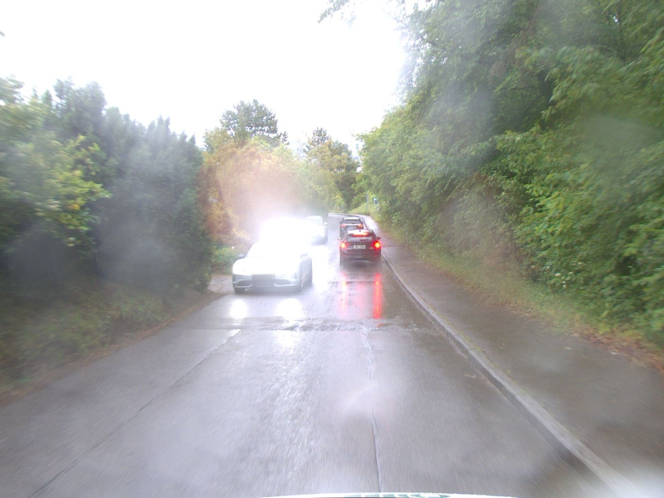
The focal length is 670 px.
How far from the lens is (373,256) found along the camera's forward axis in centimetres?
2726

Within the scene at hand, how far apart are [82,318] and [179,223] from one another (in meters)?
3.75

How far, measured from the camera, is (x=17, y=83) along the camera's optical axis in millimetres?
7721

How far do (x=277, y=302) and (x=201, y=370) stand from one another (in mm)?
8267

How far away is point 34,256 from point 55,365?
3.64 meters

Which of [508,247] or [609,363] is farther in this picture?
[508,247]

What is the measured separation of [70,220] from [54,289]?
6.16ft

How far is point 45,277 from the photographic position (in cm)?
1099

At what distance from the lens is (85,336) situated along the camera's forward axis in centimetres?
898

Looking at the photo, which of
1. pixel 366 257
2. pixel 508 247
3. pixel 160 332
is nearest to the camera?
pixel 160 332

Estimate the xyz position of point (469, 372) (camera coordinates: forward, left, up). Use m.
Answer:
(7.89, -1.63, -1.40)

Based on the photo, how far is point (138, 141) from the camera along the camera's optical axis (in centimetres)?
1258

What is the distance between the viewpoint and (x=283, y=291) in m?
19.7

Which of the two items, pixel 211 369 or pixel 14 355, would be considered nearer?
pixel 14 355

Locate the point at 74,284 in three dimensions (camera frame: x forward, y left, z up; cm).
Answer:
(1078, 406, -54)

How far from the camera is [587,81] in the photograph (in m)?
9.55

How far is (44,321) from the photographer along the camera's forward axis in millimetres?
8531

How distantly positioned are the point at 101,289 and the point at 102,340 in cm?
184

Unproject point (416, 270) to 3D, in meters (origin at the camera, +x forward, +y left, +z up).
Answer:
(24.09, -3.06, -0.74)

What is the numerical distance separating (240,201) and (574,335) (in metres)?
31.7

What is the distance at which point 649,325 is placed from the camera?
793cm

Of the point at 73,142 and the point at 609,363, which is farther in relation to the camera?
the point at 73,142

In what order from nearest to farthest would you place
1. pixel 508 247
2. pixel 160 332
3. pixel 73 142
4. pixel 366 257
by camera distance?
1. pixel 73 142
2. pixel 160 332
3. pixel 508 247
4. pixel 366 257
